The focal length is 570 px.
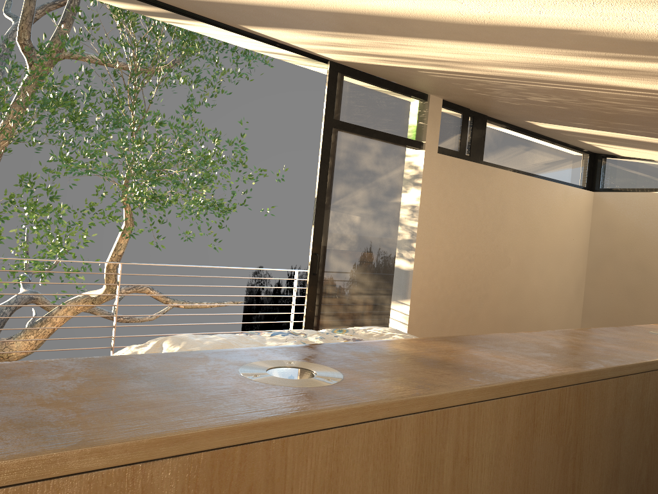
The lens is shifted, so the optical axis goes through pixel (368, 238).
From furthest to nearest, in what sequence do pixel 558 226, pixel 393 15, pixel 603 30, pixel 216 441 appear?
pixel 558 226 → pixel 393 15 → pixel 603 30 → pixel 216 441

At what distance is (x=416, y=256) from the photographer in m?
5.06

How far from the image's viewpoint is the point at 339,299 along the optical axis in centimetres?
457

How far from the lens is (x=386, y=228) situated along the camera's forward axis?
191 inches

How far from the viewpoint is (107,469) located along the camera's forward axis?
1.55 ft

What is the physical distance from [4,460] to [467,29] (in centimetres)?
271

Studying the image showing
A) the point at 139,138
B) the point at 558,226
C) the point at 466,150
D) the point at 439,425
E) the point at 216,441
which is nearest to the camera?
the point at 216,441

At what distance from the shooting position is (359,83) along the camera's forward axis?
4.56 metres

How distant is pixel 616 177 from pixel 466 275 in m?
2.66

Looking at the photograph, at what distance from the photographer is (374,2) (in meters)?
2.62

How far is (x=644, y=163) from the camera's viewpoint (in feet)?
21.7

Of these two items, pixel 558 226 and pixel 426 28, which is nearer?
pixel 426 28

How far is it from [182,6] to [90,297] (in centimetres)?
797

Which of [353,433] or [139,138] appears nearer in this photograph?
[353,433]

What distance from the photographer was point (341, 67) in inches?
174

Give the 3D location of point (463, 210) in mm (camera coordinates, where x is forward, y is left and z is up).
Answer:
(5422, -906, 265)

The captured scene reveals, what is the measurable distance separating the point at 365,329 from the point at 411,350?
243 centimetres

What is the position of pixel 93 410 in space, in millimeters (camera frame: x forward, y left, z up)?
(550, 267, -166)

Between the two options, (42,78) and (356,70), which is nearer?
(356,70)

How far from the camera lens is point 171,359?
0.77 m

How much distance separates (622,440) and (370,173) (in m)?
3.76

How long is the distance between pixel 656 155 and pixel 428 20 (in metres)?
4.35

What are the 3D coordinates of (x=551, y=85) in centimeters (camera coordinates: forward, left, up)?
(361, -116, 97)
